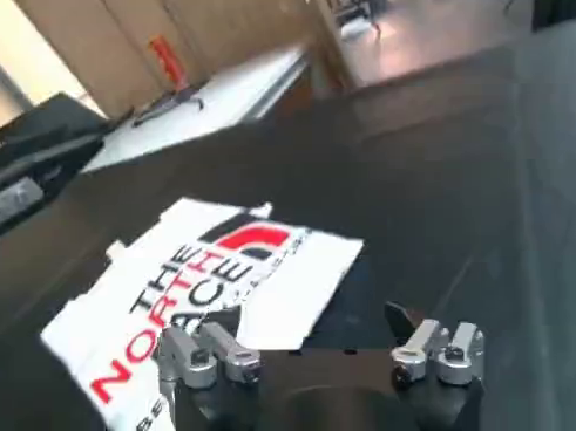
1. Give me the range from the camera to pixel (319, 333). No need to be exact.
267 mm
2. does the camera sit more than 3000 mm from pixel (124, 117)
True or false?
false
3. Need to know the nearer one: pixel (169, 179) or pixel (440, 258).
pixel (440, 258)
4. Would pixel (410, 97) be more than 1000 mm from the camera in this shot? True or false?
false
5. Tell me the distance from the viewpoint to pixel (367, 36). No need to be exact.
4156 mm
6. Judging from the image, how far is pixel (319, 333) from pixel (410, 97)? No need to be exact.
349 mm
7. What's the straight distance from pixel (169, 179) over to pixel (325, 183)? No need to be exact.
376 mm
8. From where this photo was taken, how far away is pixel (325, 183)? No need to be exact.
428 mm
